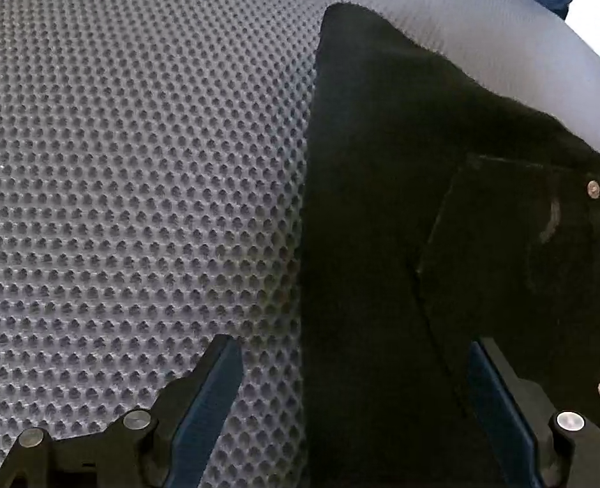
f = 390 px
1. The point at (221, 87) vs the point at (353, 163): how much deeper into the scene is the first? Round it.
3 cm
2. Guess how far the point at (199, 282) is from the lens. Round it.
14 cm
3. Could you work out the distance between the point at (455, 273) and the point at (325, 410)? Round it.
6 cm
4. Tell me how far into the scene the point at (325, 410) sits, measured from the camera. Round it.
12 cm
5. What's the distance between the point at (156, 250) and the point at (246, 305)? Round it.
4 cm
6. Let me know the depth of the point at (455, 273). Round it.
13 cm
